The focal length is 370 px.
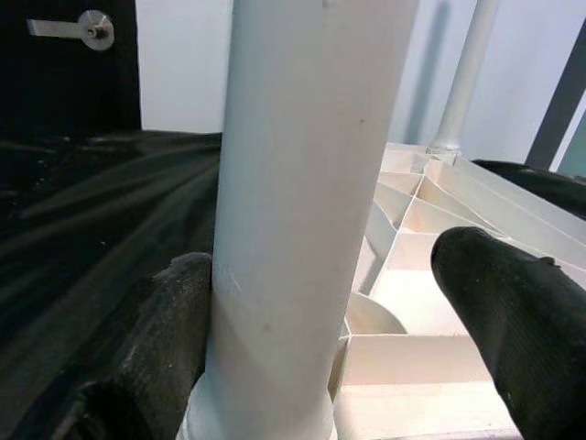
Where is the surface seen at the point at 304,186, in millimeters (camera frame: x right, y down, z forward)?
(1, -6, 70)

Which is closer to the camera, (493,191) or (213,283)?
(213,283)

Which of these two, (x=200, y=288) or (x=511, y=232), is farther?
(x=511, y=232)

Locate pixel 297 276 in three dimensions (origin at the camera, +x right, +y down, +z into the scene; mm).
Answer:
(0, 12, 77)

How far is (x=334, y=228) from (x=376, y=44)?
3.4 cm

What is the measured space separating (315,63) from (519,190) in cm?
35.8

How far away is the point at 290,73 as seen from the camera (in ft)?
0.211

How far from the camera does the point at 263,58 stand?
0.214 feet

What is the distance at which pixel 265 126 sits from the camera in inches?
2.70

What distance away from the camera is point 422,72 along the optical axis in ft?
2.164

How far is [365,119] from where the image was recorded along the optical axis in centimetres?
6.6

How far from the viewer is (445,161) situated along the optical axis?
0.500 metres

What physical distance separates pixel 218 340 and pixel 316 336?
23 millimetres

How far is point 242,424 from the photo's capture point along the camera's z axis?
91mm

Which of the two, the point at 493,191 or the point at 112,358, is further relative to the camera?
the point at 493,191

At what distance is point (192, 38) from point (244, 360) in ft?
1.960

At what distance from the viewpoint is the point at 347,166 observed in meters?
0.069

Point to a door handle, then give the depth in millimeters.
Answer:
[74, 27], 567 millimeters
